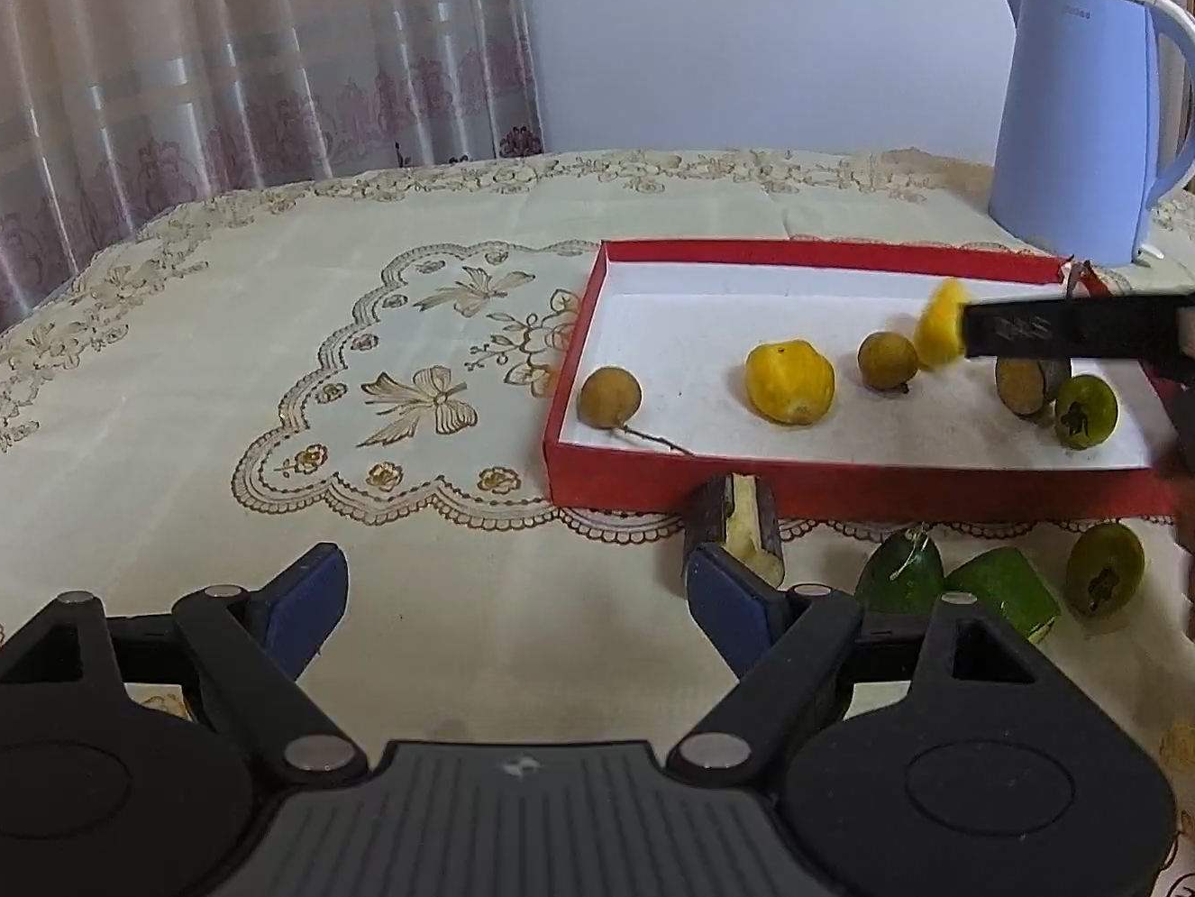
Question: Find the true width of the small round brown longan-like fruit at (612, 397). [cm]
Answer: 2.6

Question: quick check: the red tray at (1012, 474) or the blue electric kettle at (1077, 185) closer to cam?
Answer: red tray

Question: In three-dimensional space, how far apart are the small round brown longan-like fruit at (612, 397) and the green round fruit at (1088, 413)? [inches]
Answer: 9.0

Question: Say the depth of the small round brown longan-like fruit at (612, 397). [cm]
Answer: 29.3

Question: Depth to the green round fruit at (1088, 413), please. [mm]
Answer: 228

